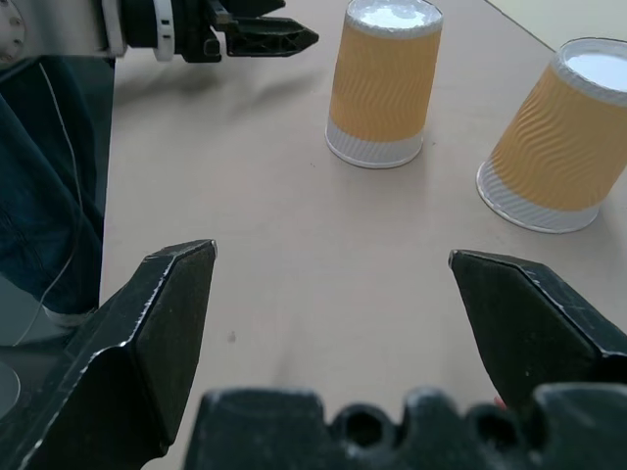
Which is the more distant of the point at (305,319) and the point at (60,263)?
=> point at (60,263)
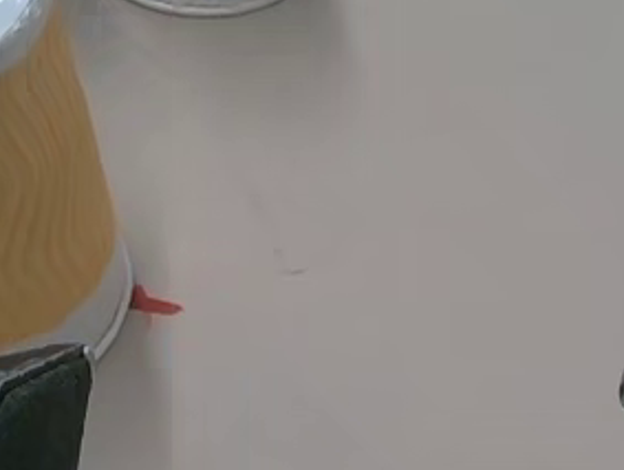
Which is the more distant of the point at (426,80) and the point at (292,429)?
=> point at (426,80)
